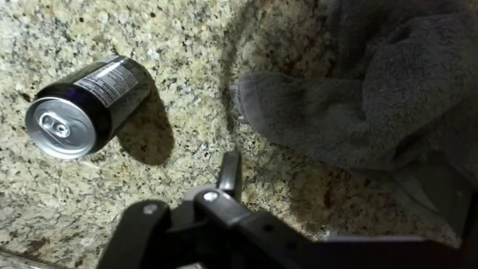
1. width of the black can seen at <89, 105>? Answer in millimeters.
66 mm
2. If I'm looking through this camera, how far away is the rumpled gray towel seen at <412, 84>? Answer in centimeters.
26.8 cm
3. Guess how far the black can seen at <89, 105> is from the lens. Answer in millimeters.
266 mm
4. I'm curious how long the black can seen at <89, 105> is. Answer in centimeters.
12.7 cm
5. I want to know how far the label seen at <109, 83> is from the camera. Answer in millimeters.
297 mm
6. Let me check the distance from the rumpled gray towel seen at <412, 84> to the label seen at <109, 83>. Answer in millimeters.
255 mm
